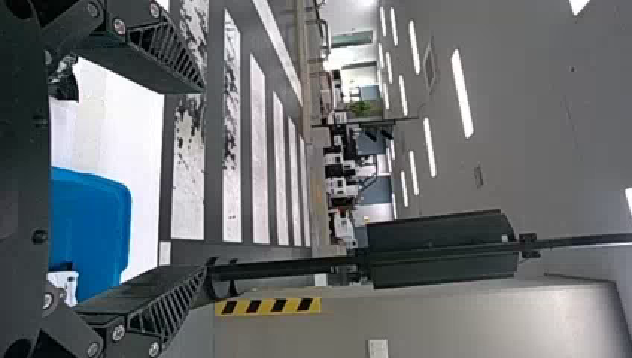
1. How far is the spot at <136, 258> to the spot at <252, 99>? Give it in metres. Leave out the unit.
3.41
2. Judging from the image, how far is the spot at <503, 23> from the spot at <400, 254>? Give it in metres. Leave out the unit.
2.96
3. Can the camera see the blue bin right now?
Yes.
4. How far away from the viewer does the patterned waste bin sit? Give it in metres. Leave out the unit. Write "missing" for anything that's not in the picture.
missing
